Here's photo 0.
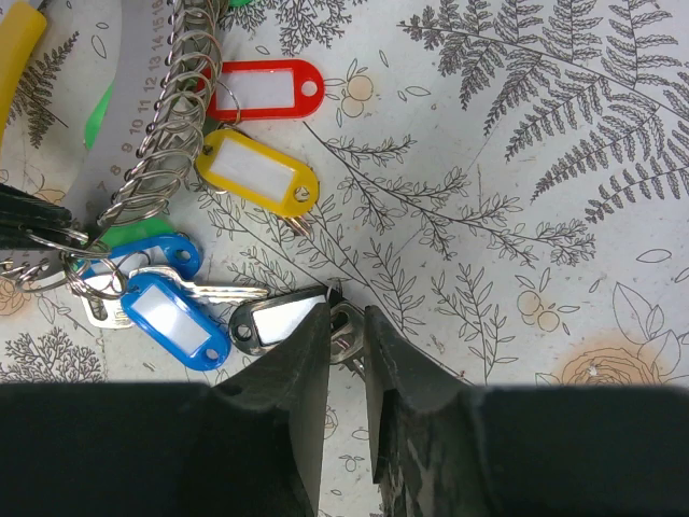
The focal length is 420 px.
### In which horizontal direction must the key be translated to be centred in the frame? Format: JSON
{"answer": "right"}

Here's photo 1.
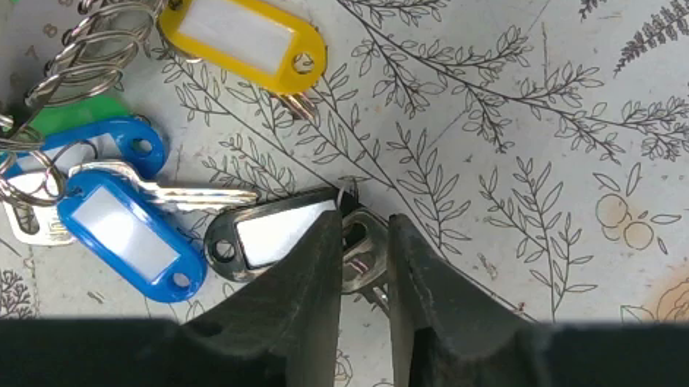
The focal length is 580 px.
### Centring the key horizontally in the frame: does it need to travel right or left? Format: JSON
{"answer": "right"}

